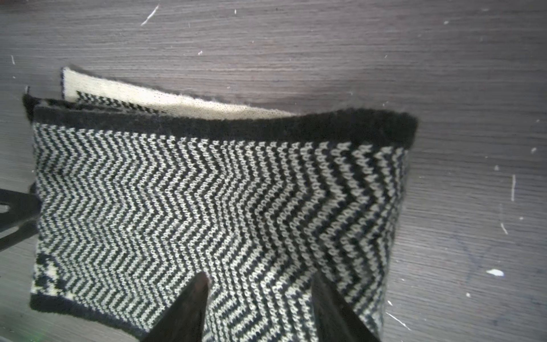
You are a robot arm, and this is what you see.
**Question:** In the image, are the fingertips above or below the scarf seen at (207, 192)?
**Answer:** Below.

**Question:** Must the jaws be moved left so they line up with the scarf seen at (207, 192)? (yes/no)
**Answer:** Yes.

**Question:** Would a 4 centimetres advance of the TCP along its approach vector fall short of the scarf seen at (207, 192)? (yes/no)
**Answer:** Yes.

